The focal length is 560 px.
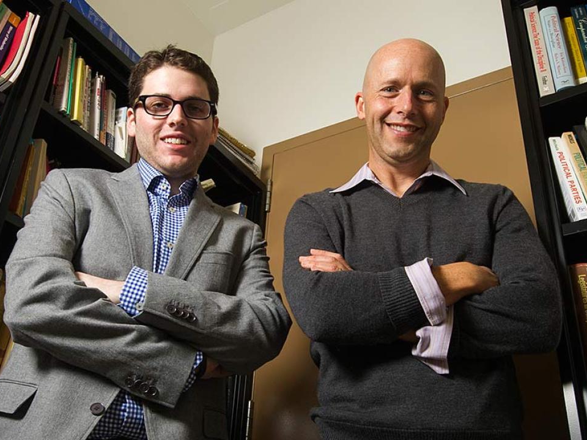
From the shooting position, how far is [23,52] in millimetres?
1497

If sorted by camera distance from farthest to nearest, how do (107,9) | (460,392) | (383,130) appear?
(107,9) > (383,130) > (460,392)

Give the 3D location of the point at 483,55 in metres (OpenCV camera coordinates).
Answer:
(0.75, -0.65, 2.23)

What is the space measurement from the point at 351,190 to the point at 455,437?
0.65m

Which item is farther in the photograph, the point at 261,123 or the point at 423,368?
the point at 261,123

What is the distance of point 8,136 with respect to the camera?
142cm

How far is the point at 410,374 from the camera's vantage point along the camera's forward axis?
3.68 ft

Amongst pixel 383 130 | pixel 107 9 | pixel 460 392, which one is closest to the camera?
pixel 460 392

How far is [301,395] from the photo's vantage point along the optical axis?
6.63ft

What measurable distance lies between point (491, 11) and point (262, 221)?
4.22ft

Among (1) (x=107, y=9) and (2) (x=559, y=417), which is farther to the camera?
(1) (x=107, y=9)

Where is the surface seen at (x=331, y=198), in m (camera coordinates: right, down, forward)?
(0.10, -0.06, 1.42)

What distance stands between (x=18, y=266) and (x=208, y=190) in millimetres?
1261

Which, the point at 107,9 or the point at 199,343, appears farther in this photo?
the point at 107,9

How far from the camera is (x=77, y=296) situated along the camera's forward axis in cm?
106

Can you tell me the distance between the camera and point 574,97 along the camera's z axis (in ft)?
4.94

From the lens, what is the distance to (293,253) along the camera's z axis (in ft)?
4.23

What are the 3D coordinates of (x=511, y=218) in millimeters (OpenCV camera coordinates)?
(503, -4, 1303)

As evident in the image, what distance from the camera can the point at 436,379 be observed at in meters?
1.10

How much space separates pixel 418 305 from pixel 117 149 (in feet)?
4.00

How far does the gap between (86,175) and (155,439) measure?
2.18ft

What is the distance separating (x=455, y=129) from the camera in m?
2.13

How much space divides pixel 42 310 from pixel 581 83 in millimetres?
1451
